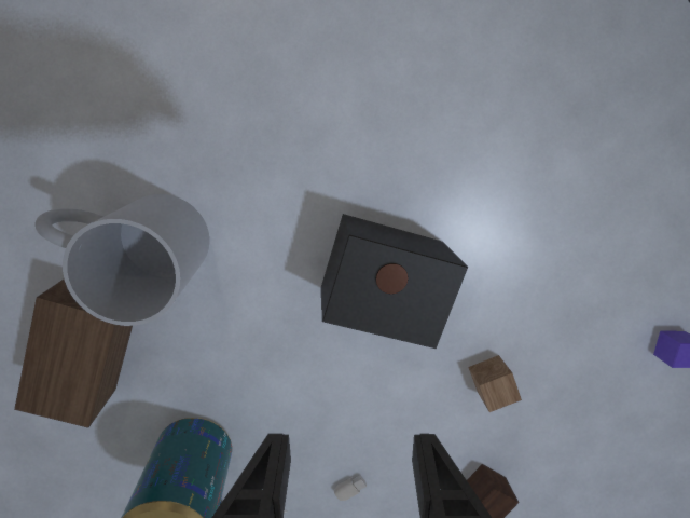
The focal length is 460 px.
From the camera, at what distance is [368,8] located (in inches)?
13.84

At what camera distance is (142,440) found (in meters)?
0.457

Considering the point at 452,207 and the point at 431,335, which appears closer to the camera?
the point at 431,335

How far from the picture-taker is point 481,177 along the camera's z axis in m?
0.398

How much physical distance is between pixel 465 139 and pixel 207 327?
28.5cm

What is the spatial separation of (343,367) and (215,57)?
0.970 ft

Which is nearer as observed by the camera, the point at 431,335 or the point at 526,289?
the point at 431,335

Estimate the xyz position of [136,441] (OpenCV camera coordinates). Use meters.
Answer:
(-0.209, 0.183, 0.457)

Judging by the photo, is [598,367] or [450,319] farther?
[598,367]

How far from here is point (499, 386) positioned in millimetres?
427

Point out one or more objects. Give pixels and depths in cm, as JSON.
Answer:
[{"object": "can", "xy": [183, 473], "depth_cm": 38.2}, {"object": "coin", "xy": [391, 278], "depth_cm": 34.2}, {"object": "block", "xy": [69, 360], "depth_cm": 36.5}, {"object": "cube", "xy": [493, 491], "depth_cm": 46.3}, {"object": "mug", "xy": [129, 257], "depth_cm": 39.5}, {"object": "box", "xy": [381, 309], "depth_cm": 35.1}]

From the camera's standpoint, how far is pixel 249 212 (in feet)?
1.292

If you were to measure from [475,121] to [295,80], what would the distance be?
0.153 meters

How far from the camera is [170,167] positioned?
378 millimetres

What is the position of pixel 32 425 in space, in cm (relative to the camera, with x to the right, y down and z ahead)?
(-30.4, 16.2, 44.4)

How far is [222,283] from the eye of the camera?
1.352ft

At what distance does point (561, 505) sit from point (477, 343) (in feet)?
0.793

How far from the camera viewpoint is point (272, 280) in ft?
1.359
